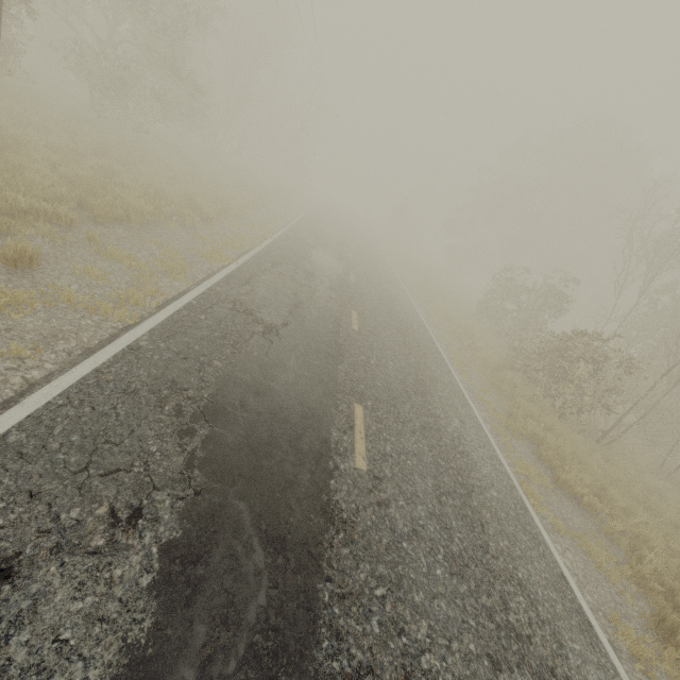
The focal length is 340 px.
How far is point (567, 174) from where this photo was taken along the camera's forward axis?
33.5 m

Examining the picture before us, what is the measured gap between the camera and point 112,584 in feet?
7.95

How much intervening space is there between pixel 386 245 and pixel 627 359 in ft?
93.0

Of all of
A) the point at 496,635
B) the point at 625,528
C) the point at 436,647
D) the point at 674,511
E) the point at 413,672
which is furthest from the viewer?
the point at 674,511

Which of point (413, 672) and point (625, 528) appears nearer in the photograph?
point (413, 672)

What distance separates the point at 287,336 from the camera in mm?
6961

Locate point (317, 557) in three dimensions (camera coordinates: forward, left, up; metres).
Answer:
(3.29, 0.22, -2.10)

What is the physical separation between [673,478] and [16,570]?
1744 cm

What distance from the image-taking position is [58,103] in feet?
51.4

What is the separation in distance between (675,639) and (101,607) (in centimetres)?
764

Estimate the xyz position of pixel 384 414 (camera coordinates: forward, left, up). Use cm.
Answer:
(616, -80, -136)

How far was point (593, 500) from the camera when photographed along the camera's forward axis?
752cm

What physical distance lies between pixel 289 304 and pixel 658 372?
57.6 ft

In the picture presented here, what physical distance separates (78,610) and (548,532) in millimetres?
6836

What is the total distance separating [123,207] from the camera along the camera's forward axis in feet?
28.5

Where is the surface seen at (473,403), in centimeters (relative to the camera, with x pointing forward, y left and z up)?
(962, -377, -179)

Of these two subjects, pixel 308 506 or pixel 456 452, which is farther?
pixel 456 452

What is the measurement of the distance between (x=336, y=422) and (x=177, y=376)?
7.75 ft

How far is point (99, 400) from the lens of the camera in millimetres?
3691

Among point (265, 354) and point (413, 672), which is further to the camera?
point (265, 354)

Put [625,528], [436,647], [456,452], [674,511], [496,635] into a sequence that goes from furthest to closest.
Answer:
[674,511] → [625,528] → [456,452] → [496,635] → [436,647]

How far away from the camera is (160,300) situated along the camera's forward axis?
20.4ft

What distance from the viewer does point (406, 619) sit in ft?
10.5
